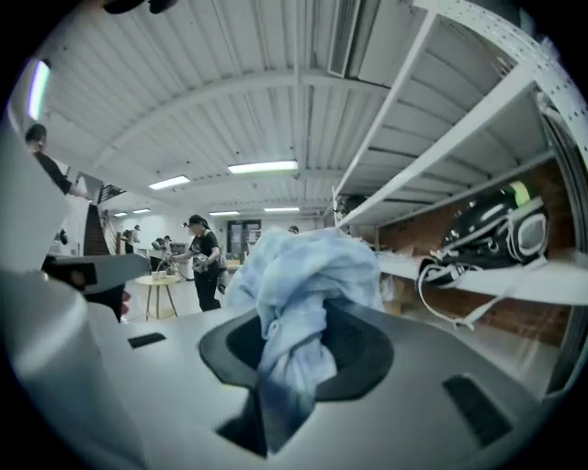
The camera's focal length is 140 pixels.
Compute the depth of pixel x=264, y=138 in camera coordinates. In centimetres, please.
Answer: It's roughly 200.0 cm from the lens.
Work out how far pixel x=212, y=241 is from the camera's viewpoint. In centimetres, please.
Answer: Its depth is about 163.1 cm.
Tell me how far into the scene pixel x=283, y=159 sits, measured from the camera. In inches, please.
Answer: About 102.4 in from the camera.
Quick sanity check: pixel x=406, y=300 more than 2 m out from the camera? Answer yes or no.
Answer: no
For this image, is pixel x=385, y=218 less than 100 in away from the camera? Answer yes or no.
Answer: yes
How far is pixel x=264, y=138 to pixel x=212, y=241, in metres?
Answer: Around 1.808 m.
